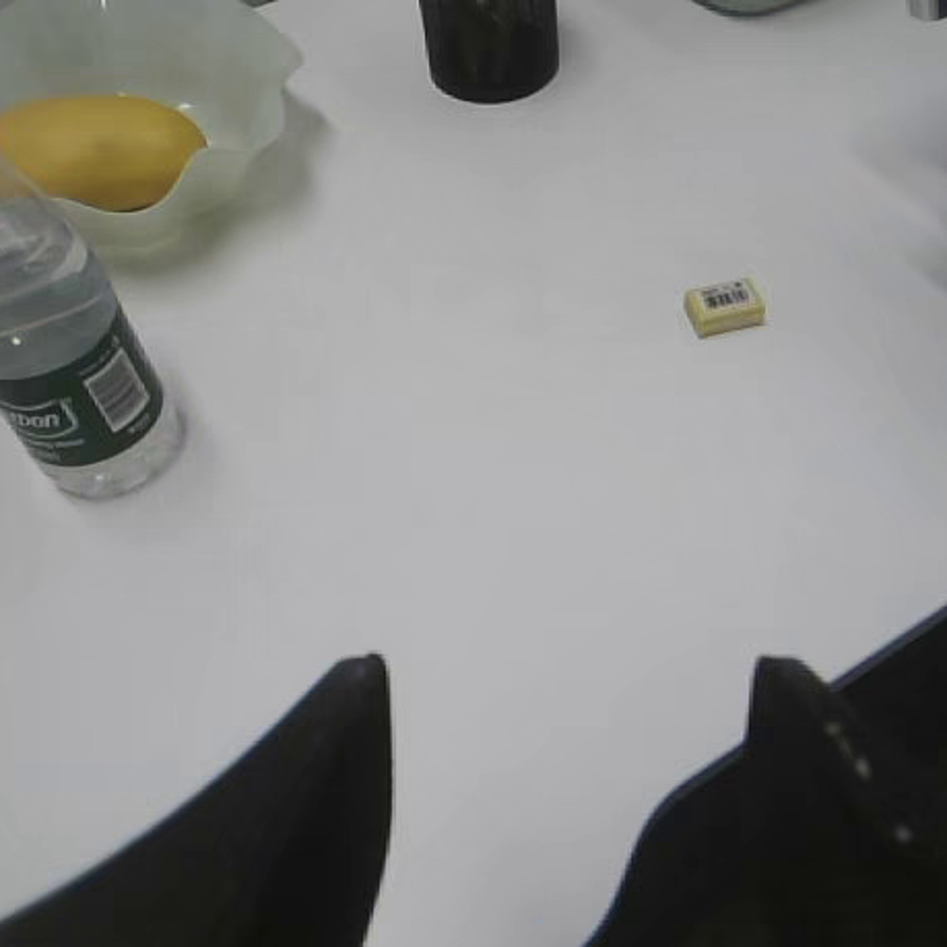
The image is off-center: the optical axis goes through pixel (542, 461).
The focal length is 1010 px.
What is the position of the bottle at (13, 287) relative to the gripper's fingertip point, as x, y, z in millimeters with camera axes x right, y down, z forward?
(-181, -92, 225)
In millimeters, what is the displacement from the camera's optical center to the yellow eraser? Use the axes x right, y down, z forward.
(83, -68, 467)
